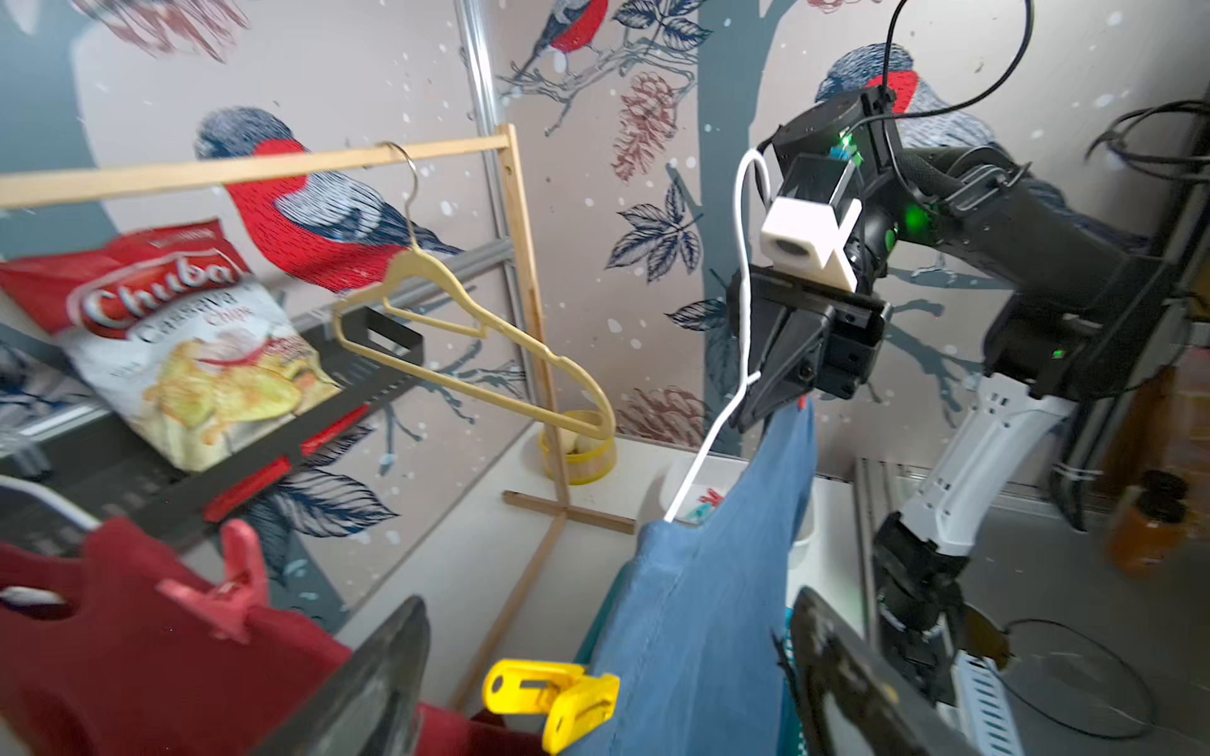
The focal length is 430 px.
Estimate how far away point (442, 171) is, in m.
0.789
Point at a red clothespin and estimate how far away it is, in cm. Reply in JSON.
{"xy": [220, 607], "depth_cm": 15.8}
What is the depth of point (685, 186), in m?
0.762
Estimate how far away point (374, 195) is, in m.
0.680
